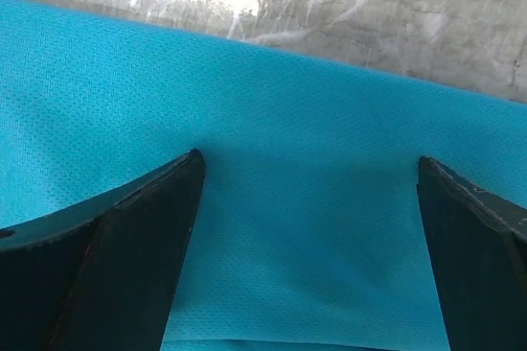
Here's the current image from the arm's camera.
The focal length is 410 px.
How far the fingers are from the teal cloth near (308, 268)? Roughly is fine. Reply in plain English.
=> About 4 centimetres straight-line.
